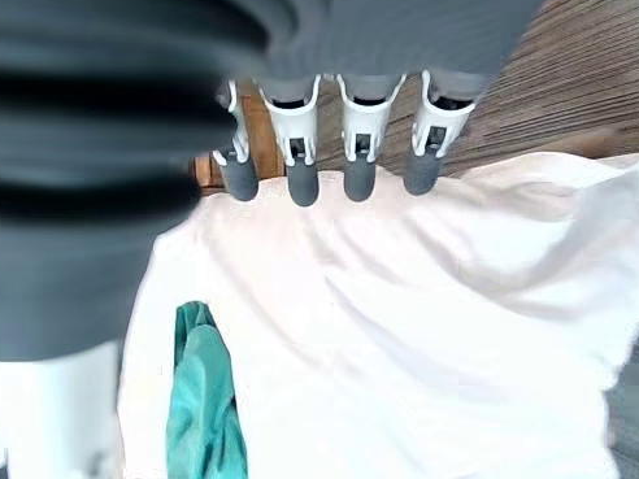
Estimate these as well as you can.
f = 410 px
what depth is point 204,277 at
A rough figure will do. ~0.53 m.
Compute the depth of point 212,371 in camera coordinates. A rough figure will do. ~0.50 m.
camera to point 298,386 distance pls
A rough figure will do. ~0.35 m.
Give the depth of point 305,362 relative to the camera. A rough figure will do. ~0.35 m.
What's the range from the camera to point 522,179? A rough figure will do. ~0.32 m.
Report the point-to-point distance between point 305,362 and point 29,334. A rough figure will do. ~0.30 m.
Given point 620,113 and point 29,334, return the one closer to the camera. Point 29,334.
